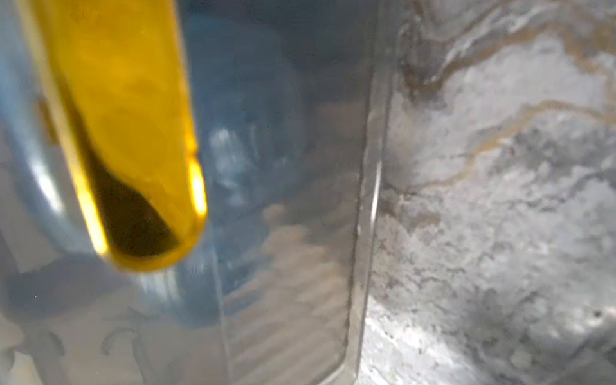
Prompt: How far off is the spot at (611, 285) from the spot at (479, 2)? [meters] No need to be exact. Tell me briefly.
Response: The Euclidean distance from the spot at (479, 2) to the spot at (611, 285) measures 0.05 m.

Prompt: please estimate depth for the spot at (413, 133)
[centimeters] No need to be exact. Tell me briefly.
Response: Seen from the camera, the spot at (413, 133) lies at a depth of 9 cm.

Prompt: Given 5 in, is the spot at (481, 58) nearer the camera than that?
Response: yes

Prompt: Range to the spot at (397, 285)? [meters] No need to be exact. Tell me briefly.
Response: The spot at (397, 285) sits 0.11 m from the camera.

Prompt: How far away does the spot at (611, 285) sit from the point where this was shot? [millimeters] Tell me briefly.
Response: In this image, the depth of the spot at (611, 285) is roughly 62 mm.

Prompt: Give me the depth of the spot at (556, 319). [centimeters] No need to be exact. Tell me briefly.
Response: In this image, the depth of the spot at (556, 319) is roughly 7 cm.

